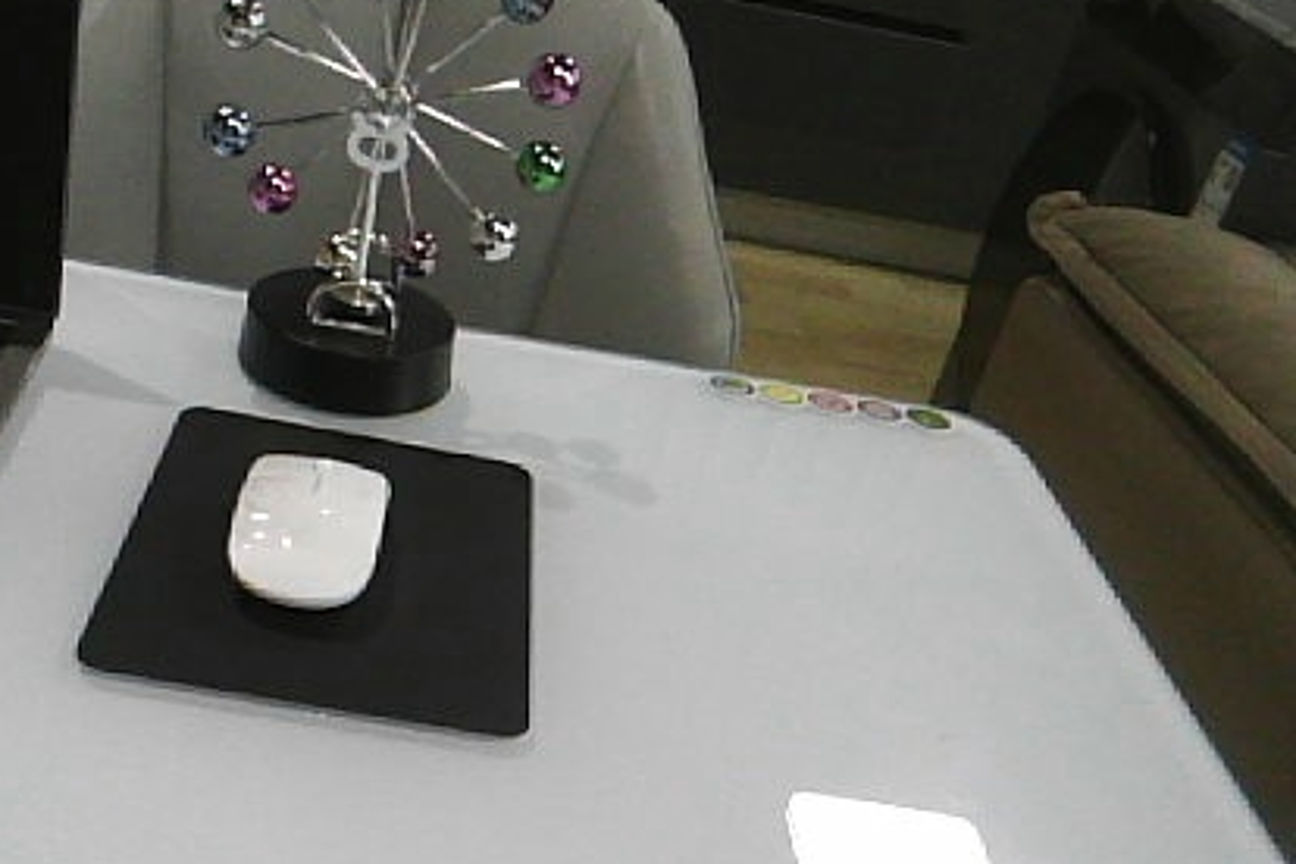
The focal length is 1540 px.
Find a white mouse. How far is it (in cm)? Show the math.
Position in the image: (305, 514)
Opposite edges: (232, 516), (376, 546)
Size in pixels = √((376 − 232)² + (546 − 516)²) = 147 px
Actual size ≈ 5.7 cm
Distance from the camera = focal length × actual size ÷ size in pixels = 1540 × 5.7 ÷ 147 = 59.7 cm
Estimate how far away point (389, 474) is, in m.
0.692
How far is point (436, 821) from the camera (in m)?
0.511
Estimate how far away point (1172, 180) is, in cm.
179.6
